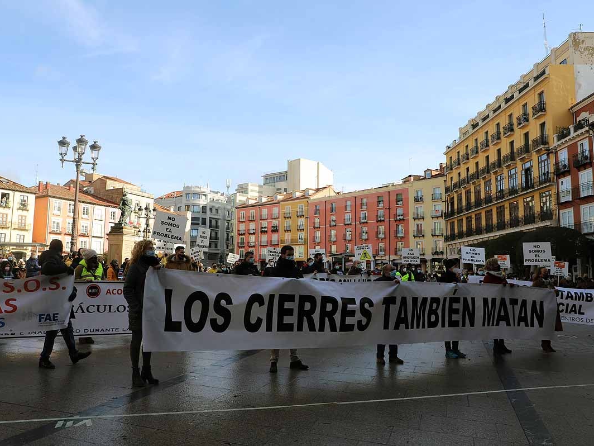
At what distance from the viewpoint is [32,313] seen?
7992mm

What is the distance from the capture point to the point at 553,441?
446 cm

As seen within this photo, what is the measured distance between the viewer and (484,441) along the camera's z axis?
14.5ft

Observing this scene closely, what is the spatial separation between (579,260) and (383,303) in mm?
36254

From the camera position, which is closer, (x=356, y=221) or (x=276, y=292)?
(x=276, y=292)

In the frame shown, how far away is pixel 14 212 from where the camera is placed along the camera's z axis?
61446 millimetres

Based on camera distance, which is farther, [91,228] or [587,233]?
[91,228]

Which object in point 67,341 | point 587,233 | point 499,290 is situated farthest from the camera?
point 587,233

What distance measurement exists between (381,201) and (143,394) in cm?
7183

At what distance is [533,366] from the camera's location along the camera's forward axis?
8.21 metres

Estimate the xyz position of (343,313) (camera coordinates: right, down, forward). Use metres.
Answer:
(0.65, 1.29, 6.98)

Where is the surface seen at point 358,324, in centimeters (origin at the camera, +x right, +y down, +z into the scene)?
(88, 146, 708)

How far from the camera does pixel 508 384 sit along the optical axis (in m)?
6.69

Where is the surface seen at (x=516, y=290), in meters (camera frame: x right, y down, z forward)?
(4.01, 1.24, 9.04)

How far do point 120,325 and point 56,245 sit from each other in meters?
2.60

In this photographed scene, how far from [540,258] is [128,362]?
15.5 meters

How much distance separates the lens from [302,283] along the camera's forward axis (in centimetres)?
679

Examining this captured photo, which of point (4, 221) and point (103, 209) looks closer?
point (4, 221)

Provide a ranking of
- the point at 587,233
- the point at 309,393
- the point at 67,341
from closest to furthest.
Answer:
the point at 309,393, the point at 67,341, the point at 587,233

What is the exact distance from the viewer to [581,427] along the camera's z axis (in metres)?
4.88

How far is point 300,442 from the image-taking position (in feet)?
14.0

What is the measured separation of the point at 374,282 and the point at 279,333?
5.62ft

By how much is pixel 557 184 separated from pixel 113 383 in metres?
42.3
